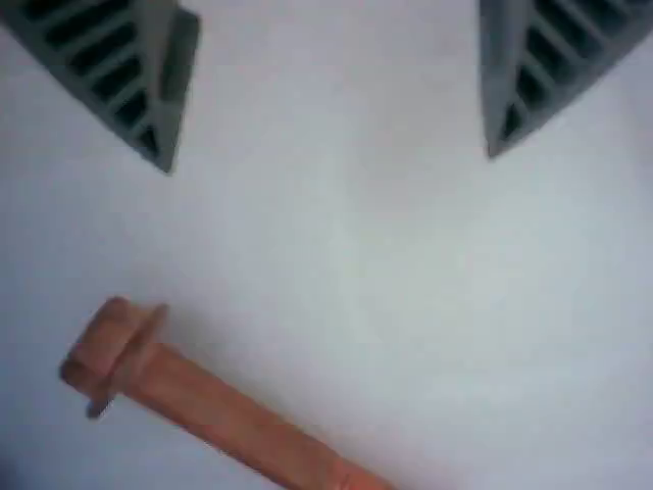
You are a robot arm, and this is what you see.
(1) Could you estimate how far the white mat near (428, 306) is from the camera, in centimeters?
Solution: 17.7 centimeters.
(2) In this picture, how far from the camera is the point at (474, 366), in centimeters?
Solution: 17.0 centimeters.
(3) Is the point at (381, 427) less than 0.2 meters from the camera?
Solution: Yes.
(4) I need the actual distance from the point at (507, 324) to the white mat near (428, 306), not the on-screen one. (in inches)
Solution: 1.2 inches.
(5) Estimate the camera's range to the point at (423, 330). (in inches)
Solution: 6.9 inches.
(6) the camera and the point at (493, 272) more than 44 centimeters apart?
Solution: No.
